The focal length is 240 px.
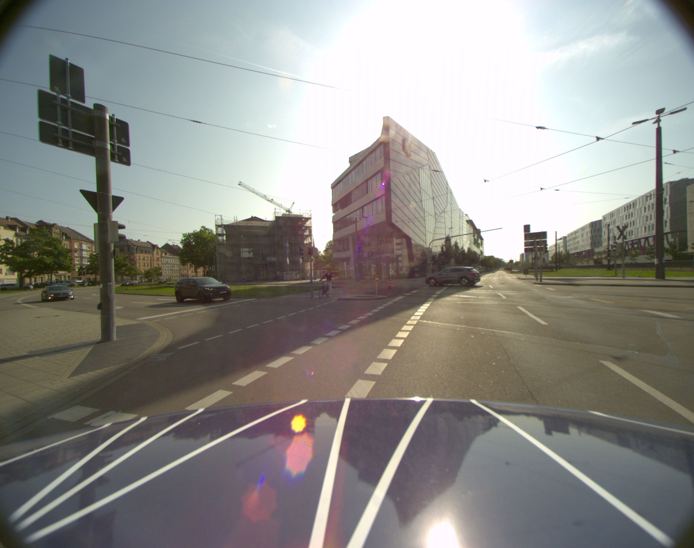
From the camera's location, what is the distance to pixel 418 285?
23261mm

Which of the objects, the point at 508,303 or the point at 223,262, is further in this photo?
the point at 223,262

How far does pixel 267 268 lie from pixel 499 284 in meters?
48.0

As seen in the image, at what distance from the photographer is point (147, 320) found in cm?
1070

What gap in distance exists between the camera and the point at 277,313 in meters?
10.7

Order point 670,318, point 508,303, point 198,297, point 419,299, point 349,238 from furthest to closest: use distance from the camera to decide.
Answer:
point 349,238 → point 198,297 → point 419,299 → point 508,303 → point 670,318

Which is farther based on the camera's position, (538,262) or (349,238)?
(349,238)

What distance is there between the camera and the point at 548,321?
682 cm

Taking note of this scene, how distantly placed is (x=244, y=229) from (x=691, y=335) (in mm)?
59408

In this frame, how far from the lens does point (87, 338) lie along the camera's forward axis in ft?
24.1

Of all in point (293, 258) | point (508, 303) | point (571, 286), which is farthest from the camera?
point (293, 258)

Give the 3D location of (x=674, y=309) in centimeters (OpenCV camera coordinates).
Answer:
(1028, 105, 769)

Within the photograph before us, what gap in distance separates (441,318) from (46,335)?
41.2 feet

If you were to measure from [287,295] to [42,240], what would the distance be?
6537 cm

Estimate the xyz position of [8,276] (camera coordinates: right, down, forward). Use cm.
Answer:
(-8541, -7, 6117)

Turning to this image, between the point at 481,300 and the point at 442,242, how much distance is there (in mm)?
29166

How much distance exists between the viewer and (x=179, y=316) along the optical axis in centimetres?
1124

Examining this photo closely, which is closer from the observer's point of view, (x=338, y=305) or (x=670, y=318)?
(x=670, y=318)

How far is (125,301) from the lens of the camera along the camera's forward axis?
67.1ft

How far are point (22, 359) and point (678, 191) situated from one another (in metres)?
137

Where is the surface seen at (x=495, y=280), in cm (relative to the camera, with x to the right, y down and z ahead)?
(1593, 37, 2633)

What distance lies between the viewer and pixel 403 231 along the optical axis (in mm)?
35166

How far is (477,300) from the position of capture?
11393 mm
